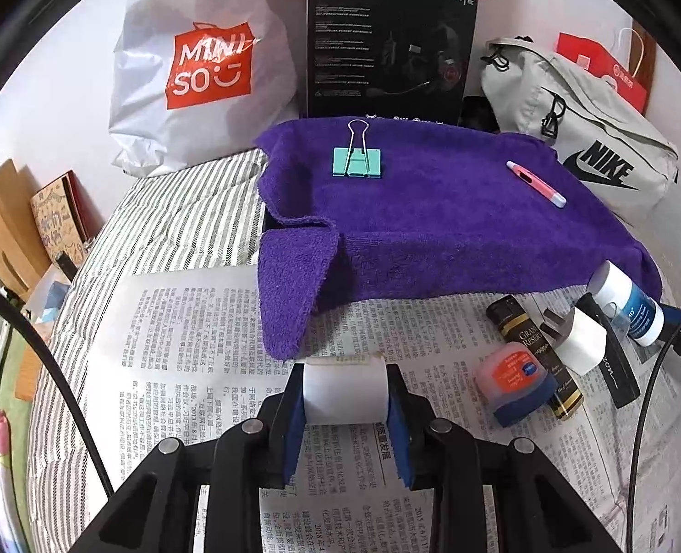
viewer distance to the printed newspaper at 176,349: 5.0 inches
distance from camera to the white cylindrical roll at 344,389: 3.6 inches
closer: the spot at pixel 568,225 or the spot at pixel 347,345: the spot at pixel 347,345
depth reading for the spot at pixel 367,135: 10.7 inches
